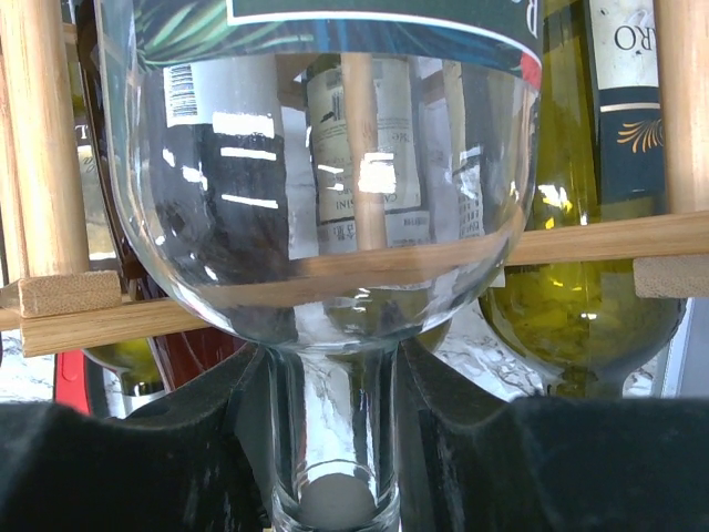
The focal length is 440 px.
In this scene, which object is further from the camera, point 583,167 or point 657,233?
point 583,167

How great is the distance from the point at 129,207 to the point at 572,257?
100mm

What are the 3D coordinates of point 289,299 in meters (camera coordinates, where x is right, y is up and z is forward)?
(-0.012, -0.006, 0.080)

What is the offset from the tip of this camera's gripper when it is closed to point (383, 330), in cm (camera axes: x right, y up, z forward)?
(1.1, 0.7, -6.3)

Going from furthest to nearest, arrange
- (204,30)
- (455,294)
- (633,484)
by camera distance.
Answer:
(455,294) > (204,30) > (633,484)

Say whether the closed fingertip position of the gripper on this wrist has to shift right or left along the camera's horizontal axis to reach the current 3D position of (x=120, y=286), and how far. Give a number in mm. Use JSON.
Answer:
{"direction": "left", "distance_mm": 53}

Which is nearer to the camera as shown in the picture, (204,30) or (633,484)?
(633,484)

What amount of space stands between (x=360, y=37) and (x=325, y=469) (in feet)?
0.307

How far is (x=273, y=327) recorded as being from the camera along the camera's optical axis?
0.084 metres

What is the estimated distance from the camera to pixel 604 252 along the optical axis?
0.101 meters

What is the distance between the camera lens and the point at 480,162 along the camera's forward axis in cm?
7.4

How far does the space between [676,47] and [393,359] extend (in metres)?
0.092

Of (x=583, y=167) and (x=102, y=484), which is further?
(x=583, y=167)

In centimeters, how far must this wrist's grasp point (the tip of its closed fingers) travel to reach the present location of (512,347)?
7.4

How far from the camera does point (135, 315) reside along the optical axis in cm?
10.7

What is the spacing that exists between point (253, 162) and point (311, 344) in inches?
1.47

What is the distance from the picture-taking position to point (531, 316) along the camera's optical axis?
16.2 centimetres

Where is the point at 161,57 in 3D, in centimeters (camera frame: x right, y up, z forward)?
(-3.0, 3.2, 6.5)

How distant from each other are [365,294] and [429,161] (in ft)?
0.084

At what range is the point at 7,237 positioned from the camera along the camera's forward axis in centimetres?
17.8

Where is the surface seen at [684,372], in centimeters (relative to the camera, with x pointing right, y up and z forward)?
(24.5, -7.8, 32.3)

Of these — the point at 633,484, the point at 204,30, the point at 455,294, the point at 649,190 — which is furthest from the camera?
the point at 649,190

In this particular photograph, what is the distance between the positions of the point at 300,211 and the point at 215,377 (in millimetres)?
45

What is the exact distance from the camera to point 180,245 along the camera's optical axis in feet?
0.258

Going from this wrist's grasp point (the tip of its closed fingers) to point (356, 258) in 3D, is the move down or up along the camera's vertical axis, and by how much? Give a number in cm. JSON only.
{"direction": "up", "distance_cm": 2.1}

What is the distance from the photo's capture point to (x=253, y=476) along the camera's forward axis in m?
0.087

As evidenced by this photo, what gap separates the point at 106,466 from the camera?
0.044 metres
